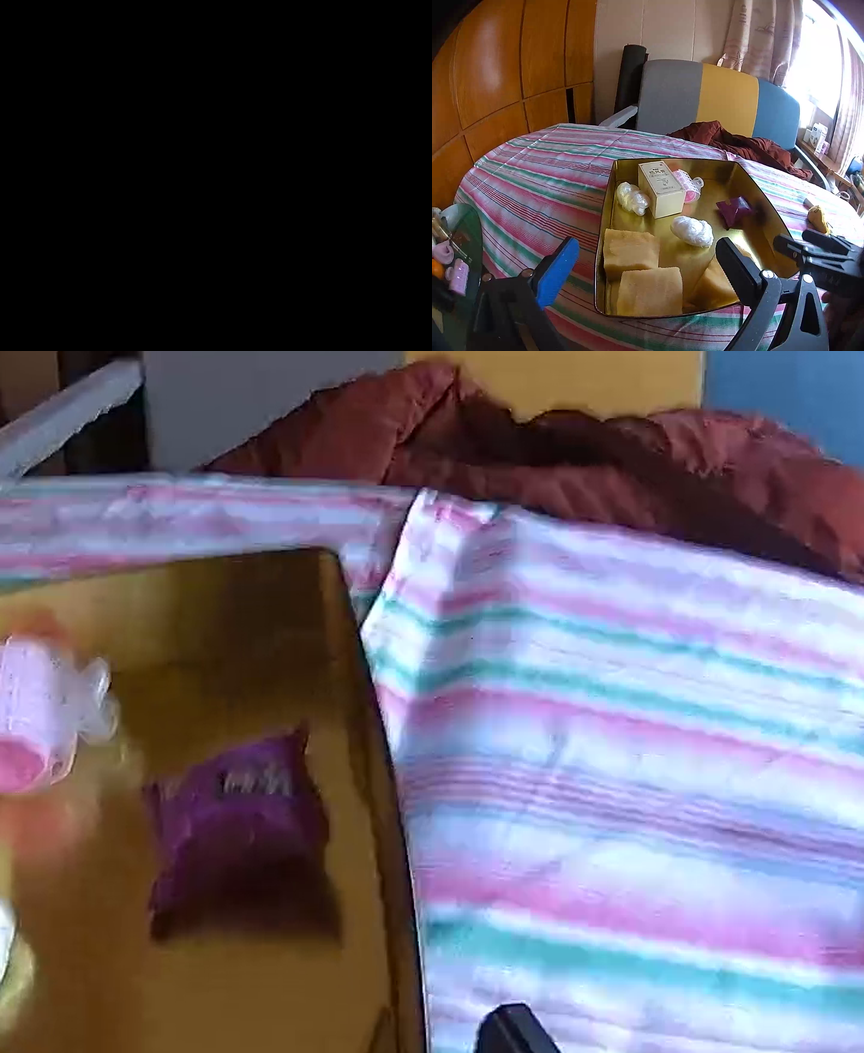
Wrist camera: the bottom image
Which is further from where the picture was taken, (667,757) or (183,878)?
(667,757)

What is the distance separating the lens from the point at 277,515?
44.0 centimetres

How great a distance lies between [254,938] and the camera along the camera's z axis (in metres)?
0.213

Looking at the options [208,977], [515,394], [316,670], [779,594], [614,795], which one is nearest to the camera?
[208,977]

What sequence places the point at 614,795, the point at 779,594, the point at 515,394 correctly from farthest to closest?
the point at 515,394 → the point at 779,594 → the point at 614,795

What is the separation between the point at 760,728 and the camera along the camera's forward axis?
0.310m

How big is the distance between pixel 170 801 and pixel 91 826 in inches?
1.93

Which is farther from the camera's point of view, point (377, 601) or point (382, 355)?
point (382, 355)

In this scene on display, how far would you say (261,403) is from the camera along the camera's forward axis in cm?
93.2

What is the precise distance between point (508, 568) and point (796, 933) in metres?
0.236

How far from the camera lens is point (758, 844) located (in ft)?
0.848

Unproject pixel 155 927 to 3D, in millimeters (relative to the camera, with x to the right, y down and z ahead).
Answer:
(-86, 71, 213)

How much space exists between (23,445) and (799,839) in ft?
2.640

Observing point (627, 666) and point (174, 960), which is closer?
point (174, 960)

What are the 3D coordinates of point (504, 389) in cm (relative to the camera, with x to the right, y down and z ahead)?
(11.1, -39.2, 87.9)

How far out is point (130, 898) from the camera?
22.2 cm

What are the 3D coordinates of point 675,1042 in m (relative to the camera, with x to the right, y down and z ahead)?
(0.077, 0.094, 0.194)

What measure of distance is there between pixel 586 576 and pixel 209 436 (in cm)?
75.3

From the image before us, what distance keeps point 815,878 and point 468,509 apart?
30.2 centimetres

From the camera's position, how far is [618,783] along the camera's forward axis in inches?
10.80

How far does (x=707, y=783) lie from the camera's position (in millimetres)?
280

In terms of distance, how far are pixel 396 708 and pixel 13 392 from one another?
4.507 feet

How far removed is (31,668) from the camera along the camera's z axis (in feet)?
0.875
